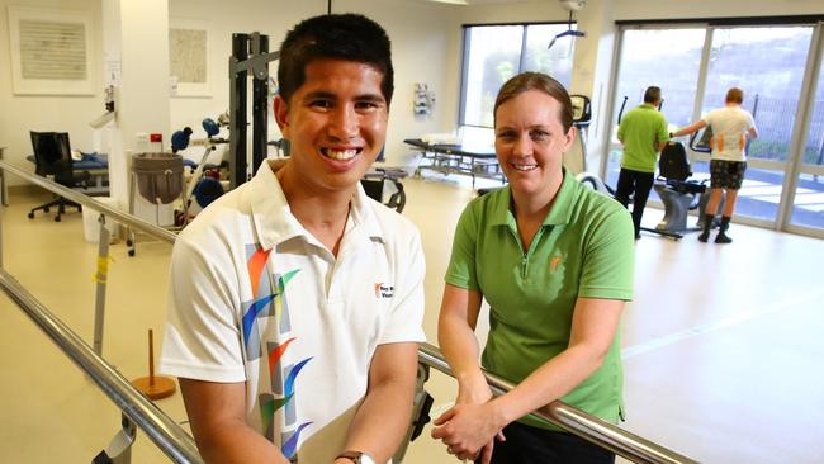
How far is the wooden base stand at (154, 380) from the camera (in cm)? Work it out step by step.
Edges: (148, 329), (175, 393)
Actual size ≈ 34.9 cm
Apparent size = sqrt((175 - 148)^2 + (393 - 329)^2) = 69 px
Focal length ≈ 650 px
Distance from the camera = focal length * actual size / apparent size = 650 * 34.9 / 69 = 328.8 cm
